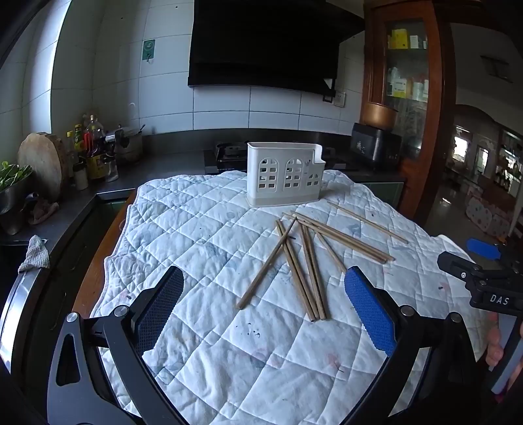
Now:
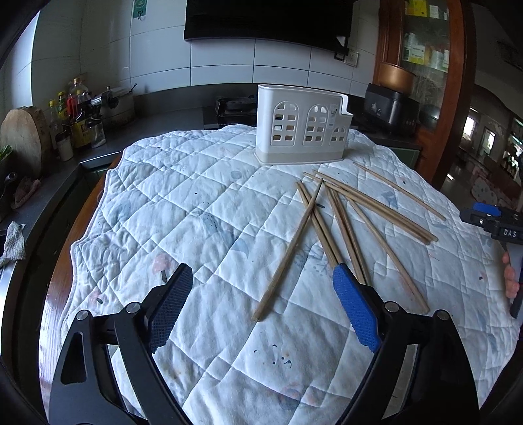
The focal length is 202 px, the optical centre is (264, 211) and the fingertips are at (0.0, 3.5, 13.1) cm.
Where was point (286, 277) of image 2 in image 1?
[260, 284]
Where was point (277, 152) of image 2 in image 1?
[263, 197]
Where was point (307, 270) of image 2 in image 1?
[276, 280]
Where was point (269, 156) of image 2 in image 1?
[256, 200]
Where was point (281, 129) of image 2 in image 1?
[265, 179]
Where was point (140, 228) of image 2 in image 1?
[159, 250]
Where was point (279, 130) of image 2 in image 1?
[264, 180]
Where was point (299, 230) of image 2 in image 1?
[272, 254]
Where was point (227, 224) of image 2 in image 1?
[223, 250]
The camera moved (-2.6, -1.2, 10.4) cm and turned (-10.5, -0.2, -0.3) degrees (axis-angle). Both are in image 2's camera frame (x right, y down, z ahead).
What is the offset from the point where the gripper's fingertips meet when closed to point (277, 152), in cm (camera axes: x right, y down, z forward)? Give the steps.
Match in image 1: (263, 197)
Lens distortion: too large to triangulate
Estimated depth ≈ 35.8 cm
Right of the camera ≈ 2.5 cm
Down from the camera ≈ -10.9 cm
Offset = (right, down, depth) - fingertips = (2.5, -10.9, 35.8) - (0.0, 3.5, 13.1) = (2.5, -14.4, 22.7) cm
If I closed now, would that point be between the fingertips? no
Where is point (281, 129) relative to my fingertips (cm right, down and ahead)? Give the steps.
Match in image 1: (265, 179)
Lens distortion: too large to triangulate
Estimated depth ≈ 33.1 cm
Right of the camera ≈ 3.0 cm
Down from the camera ≈ -14.3 cm
Offset = (right, down, depth) - fingertips = (3.0, -14.3, 33.1) - (0.0, 3.5, 13.1) = (3.0, -17.8, 20.0) cm
If I closed now, would that point be between the fingertips? no
